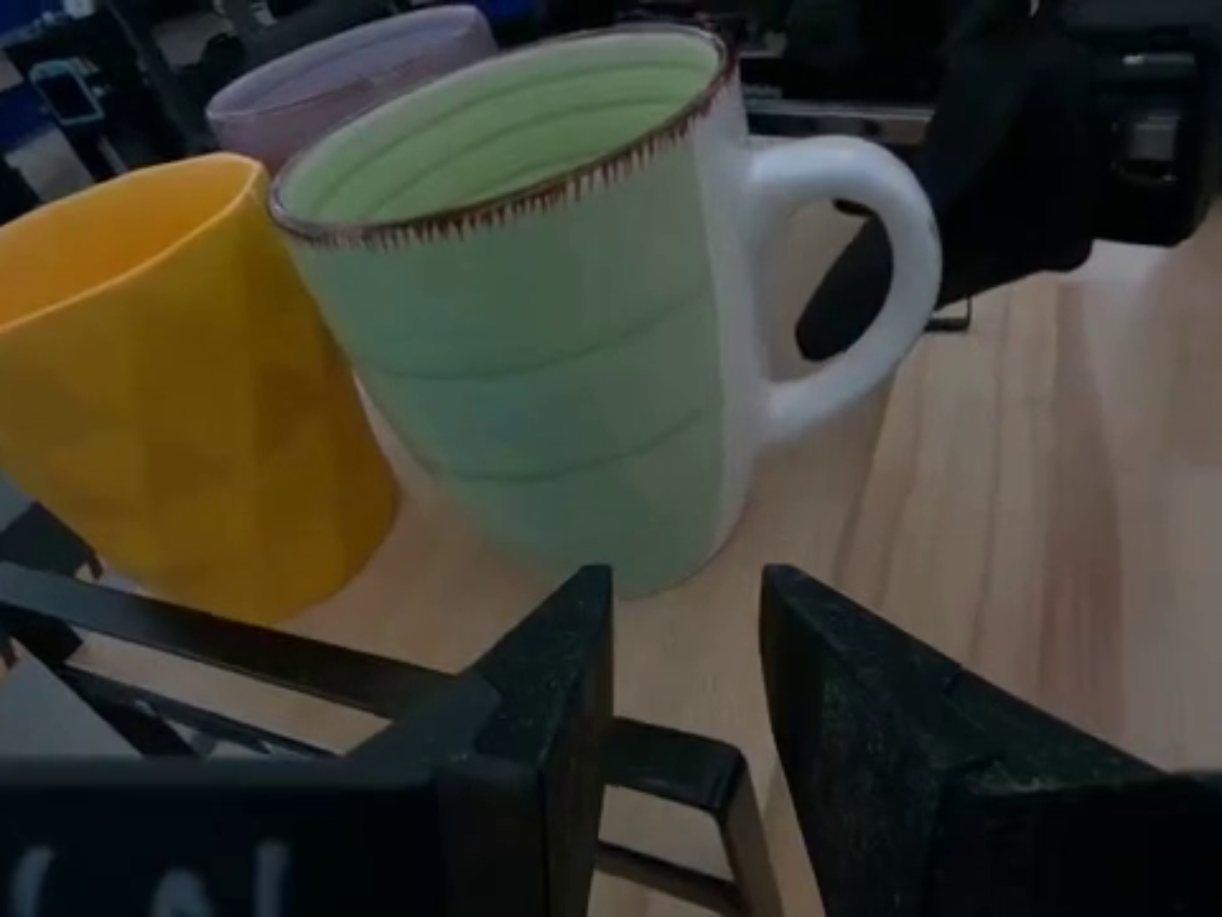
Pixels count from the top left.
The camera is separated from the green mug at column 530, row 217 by 12.8cm.
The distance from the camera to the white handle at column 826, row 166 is 14.4cm.
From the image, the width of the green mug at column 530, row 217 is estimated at 10.5cm.
